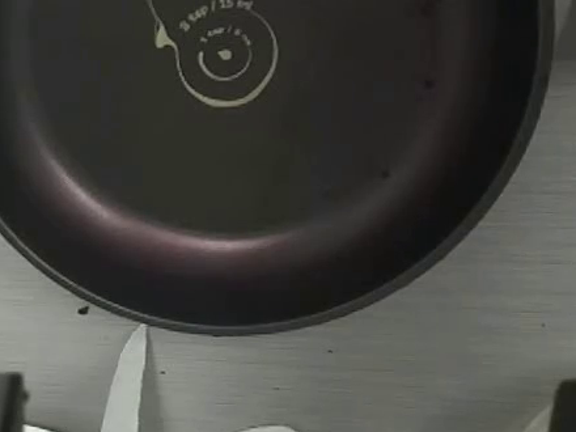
The camera is separated from point 279,378 by 25.2 inches.
The camera sees point 431,276 at a depth of 24.0 inches.
In camera coordinates, point 301,254 has a depth of 23.0 inches.
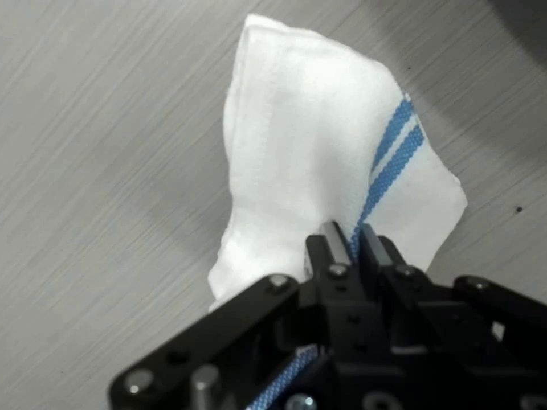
The camera is separated from point 49,33 by 8.6 inches.
The camera sees point 274,314 at a depth of 4.3 inches.
In camera coordinates, point 520,164 has a depth of 9.1 inches.
